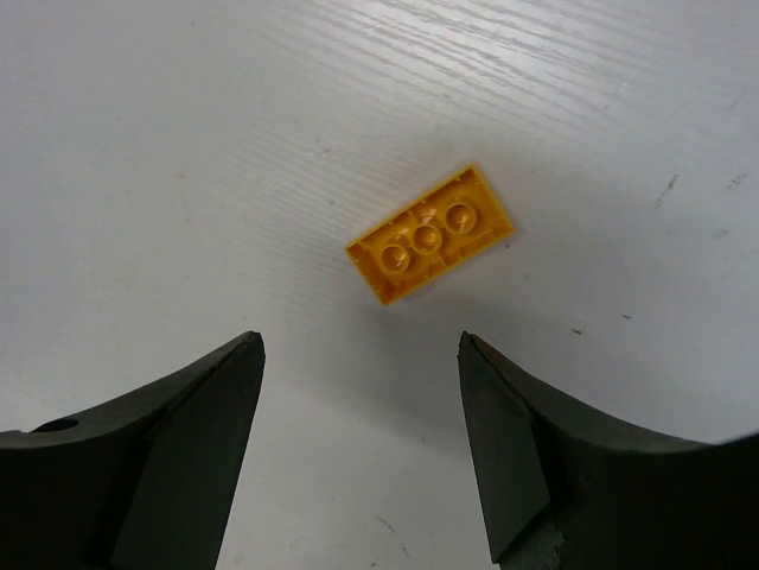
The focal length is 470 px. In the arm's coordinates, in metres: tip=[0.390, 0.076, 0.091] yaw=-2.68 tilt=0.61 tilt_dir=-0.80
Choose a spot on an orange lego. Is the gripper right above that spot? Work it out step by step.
Orange lego: at (459, 219)
Where the gripper would land: (392, 290)
Error right in the picture ~ 0.026 m
Error up in the picture ~ 0.032 m
Picture right, in the arm's axes = (cos(yaw), sin(yaw)) = (cos(-2.68), sin(-2.68)) = (-0.895, -0.445)
Picture up, in the arm's axes = (-sin(yaw), cos(yaw)) = (0.445, -0.895)
Move = error right * picture right + error up * picture up = 0.026 * (-0.895, -0.445) + 0.032 * (0.445, -0.895) = (-0.009, -0.040) m
Target = tip + move = (0.390, 0.076) + (-0.009, -0.040) = (0.381, 0.036) m
Distance to move = sqrt((-0.009)**2 + (-0.040)**2) = 0.041 m
Lined up (within 0.02 m)? 0.041 >= 0.02, so no
